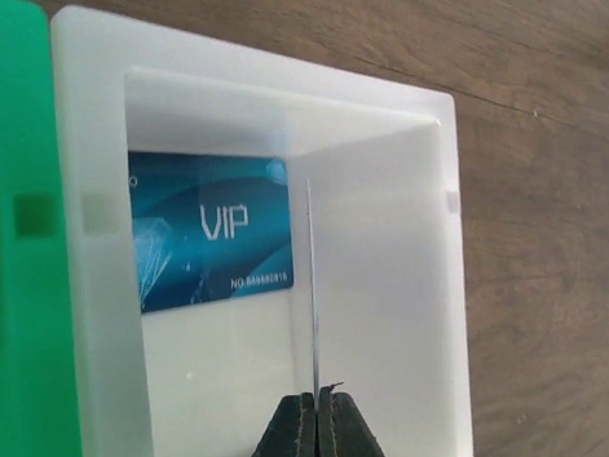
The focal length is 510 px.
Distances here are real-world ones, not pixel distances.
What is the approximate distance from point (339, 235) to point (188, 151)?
63 millimetres

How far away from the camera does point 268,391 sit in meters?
0.21

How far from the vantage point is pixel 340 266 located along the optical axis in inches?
7.57

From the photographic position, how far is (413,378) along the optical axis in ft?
0.56

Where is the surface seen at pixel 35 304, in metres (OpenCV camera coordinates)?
(-0.043, 0.012, 0.081)

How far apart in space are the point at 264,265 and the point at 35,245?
124 millimetres

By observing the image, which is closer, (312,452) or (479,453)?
(312,452)

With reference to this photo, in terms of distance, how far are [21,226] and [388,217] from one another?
0.12m

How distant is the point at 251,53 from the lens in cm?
11.3

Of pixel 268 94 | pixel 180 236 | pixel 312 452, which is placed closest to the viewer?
pixel 312 452

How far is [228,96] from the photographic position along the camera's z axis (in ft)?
0.39

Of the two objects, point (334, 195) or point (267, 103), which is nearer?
point (267, 103)

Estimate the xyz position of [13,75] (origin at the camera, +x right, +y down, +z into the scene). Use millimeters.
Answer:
(-46, -24, 80)

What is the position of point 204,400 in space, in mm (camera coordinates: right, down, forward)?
(-37, 64, 187)

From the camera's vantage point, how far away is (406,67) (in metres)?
0.28

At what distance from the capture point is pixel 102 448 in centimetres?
8.4

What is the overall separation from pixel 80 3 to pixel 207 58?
88 millimetres

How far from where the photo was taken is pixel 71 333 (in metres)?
0.08

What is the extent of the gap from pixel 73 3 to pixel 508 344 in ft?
1.04

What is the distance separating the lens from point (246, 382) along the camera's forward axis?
19.9cm

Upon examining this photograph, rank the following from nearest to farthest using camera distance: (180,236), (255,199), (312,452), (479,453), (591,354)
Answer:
(312,452) < (180,236) < (255,199) < (479,453) < (591,354)

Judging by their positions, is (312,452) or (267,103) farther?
(267,103)

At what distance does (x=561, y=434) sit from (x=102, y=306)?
1.391ft
